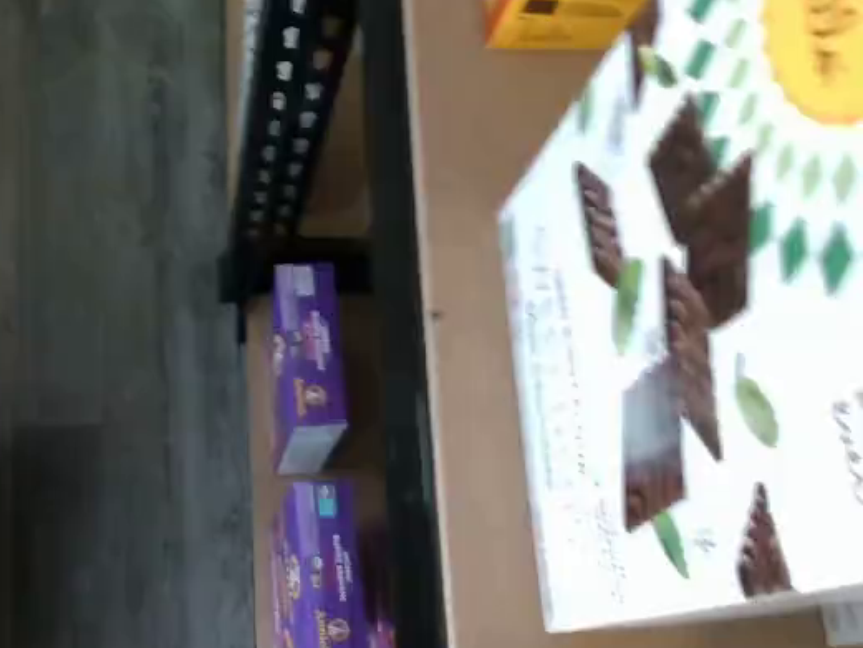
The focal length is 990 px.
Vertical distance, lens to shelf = 31 cm.
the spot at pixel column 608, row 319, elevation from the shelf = 7 cm.
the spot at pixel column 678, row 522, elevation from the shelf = 9 cm.
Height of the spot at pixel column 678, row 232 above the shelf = 11 cm.
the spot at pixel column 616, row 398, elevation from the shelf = 7 cm.
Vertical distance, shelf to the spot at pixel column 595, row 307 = 7 cm.
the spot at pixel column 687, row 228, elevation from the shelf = 12 cm.
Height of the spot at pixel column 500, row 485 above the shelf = 0 cm.
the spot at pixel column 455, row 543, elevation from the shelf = 0 cm.
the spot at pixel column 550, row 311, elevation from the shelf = 4 cm.
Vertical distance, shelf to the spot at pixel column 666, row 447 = 9 cm.
